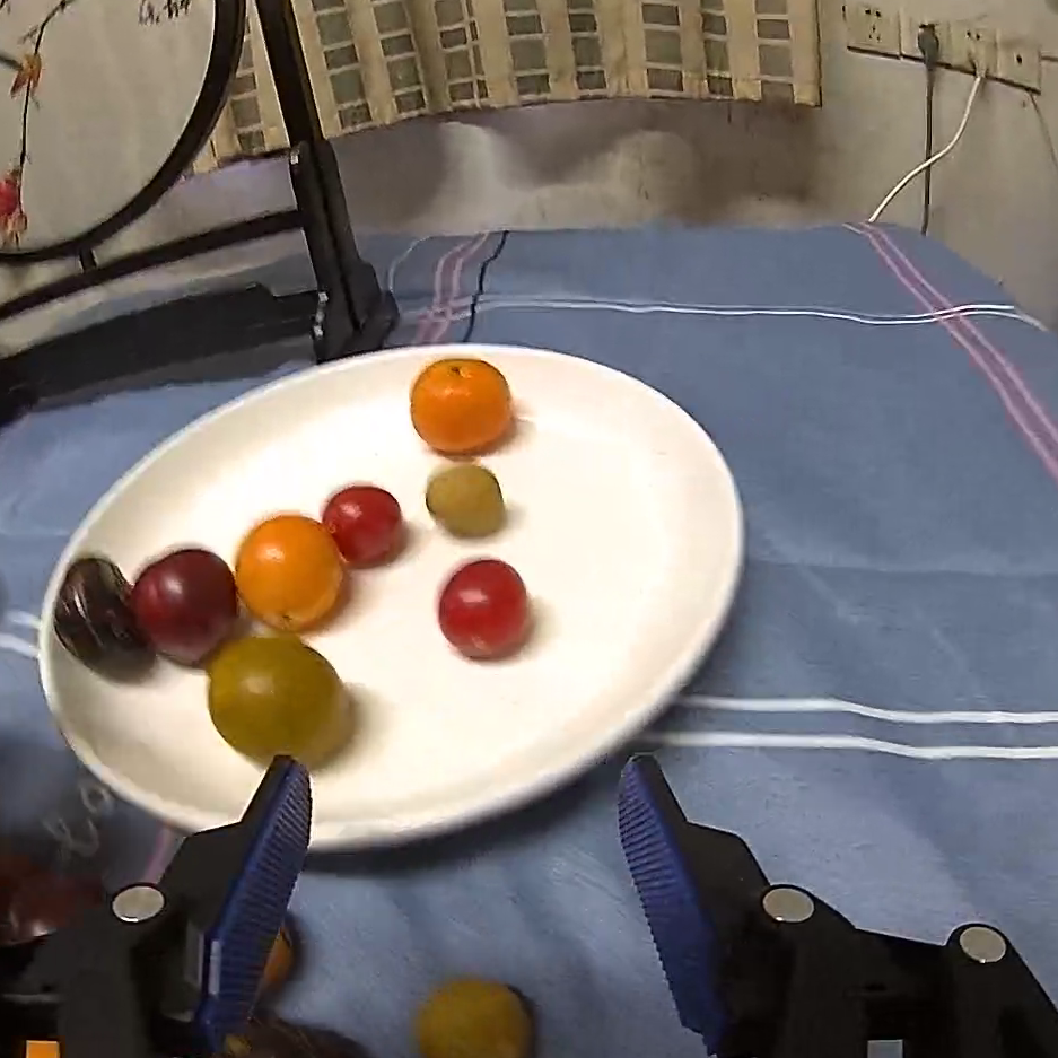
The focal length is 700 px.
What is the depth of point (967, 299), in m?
0.352
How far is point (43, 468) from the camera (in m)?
0.394
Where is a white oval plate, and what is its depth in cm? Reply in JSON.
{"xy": [622, 535], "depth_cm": 25.0}
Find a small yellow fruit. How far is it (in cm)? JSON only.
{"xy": [472, 1030], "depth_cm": 12.7}
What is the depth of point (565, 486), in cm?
27.8
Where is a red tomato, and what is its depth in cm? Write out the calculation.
Position in the image: (484, 612)
Opposite edges: (483, 559), (483, 658)
Apparent size = 658 - 559 = 99 px
True size: about 3.0 cm
Distance = focal length * true size / apparent size = 700 * 3.0 / 99 = 21.2 cm
